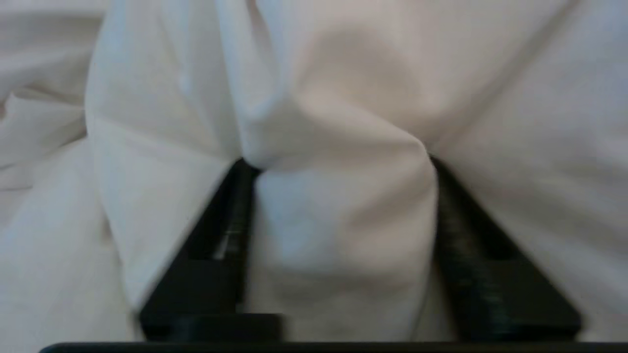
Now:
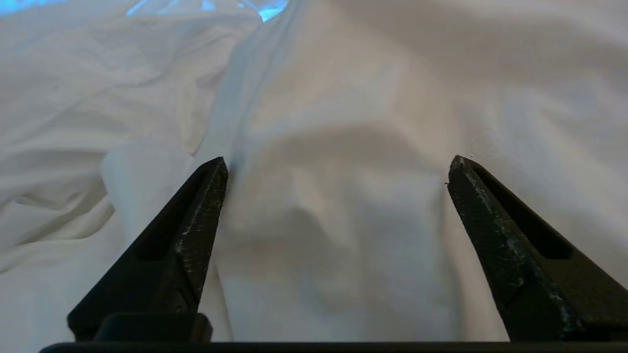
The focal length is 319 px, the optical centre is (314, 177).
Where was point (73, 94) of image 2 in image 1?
out of view
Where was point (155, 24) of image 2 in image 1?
out of view
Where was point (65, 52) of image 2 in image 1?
out of view
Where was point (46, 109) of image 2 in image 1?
out of view
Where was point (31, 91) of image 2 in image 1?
out of view
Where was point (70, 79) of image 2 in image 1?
out of view
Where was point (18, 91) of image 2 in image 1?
out of view
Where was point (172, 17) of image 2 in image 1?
out of view
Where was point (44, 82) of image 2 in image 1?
out of view
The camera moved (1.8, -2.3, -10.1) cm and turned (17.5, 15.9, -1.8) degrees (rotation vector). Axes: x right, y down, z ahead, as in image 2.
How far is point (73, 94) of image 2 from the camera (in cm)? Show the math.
In image 1: out of view, so can't triangulate
Estimated depth ≈ 26.0 cm
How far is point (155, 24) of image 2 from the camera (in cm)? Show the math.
In image 1: out of view, so can't triangulate
Estimated depth ≈ 35.5 cm
